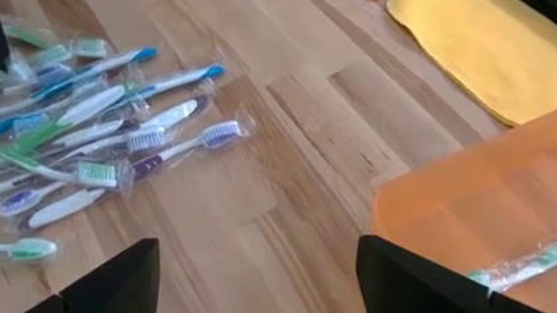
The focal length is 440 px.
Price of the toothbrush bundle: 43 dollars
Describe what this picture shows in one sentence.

A pile of wrapped toothbrushes lies on a wood-look surface, with an orange translucent container holding another wrapped item and a yellow cloth-like item nearby, and black gripper fingers at the bottom edge.

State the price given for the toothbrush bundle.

43 dollars

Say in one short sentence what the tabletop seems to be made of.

The tabletop seems to be made of wood.

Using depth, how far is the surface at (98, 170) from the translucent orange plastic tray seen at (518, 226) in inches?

11.8 in

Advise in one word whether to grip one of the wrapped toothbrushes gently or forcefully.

Gently

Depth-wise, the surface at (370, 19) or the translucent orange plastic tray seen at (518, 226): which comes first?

The translucent orange plastic tray seen at (518, 226)

